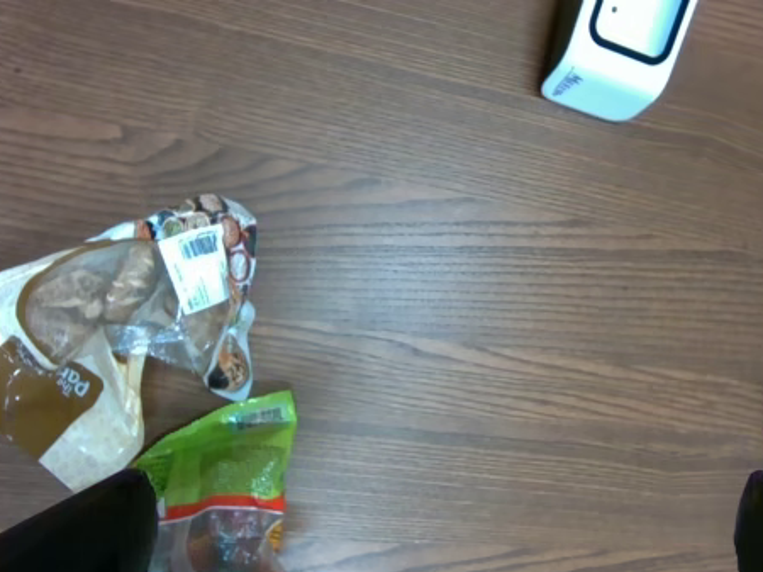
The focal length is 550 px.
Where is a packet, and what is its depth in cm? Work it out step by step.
Pixel: (31, 340)
Edges: (61, 251), (135, 454)
Span in pixels = √((135 − 61)² + (454 − 251)²) = 216 px
True span ≈ 13.6 cm
Depth = focal length × true span ÷ span in pixels = 550 × 13.6 ÷ 216 = 34.6 cm
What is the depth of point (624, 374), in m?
0.488
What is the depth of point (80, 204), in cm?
38.0
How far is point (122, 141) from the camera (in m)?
0.388
